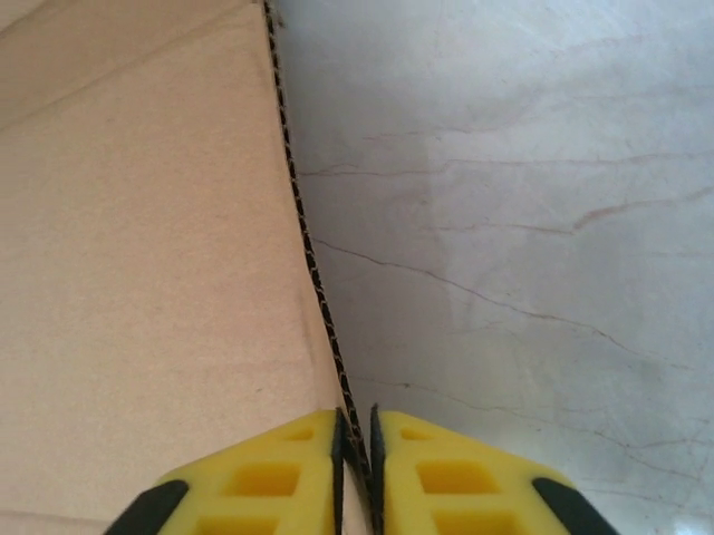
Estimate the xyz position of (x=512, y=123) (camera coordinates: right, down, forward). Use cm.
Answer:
(3.9, -3.5, 10.6)

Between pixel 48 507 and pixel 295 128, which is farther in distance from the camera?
pixel 48 507

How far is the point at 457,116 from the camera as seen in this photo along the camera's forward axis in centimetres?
11.1

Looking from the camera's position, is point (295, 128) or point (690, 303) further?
point (295, 128)

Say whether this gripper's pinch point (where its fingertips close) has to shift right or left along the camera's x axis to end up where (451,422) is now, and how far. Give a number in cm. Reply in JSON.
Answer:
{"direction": "right", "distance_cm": 2.4}

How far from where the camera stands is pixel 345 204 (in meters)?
0.125

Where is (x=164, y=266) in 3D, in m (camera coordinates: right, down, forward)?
(-0.064, -0.001, 0.150)

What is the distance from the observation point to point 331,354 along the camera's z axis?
0.125 m

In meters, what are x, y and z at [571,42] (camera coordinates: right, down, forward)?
(0.051, -0.052, 0.100)

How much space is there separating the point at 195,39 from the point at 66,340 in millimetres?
124

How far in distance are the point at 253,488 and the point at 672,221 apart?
0.098 metres

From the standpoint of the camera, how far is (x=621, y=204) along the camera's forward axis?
96 millimetres

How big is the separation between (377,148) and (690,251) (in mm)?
76

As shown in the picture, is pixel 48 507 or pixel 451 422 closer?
pixel 451 422

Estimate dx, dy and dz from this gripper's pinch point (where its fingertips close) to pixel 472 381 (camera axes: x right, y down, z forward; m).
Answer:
(0.029, -0.007, 0.017)

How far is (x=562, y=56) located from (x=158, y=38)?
0.419ft

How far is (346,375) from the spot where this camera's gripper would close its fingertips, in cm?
3.2

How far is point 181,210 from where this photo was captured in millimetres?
146

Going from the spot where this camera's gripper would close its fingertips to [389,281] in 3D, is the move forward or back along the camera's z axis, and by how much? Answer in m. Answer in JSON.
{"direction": "forward", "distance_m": 0.026}

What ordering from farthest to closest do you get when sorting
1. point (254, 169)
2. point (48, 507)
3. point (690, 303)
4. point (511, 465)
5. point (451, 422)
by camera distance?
point (48, 507), point (254, 169), point (451, 422), point (690, 303), point (511, 465)

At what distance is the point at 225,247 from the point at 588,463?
0.375 feet

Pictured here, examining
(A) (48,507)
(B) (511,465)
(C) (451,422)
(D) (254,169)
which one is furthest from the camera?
(A) (48,507)

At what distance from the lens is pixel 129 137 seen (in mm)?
154

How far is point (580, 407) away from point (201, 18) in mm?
157

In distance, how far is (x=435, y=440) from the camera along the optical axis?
0.074 metres

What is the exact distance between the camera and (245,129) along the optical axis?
5.28 inches

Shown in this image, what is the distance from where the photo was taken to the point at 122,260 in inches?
6.22
